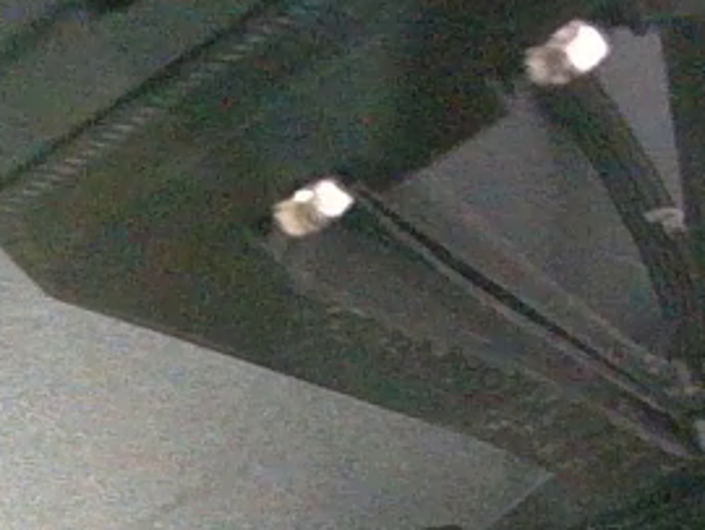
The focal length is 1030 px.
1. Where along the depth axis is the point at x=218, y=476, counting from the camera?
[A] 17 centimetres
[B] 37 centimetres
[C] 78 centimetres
[A]
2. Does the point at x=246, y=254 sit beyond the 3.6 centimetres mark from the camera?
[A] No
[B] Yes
[B]
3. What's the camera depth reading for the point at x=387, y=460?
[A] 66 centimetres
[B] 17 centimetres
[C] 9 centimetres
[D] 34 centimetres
[B]
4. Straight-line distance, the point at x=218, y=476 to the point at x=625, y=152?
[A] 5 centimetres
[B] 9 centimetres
[B]
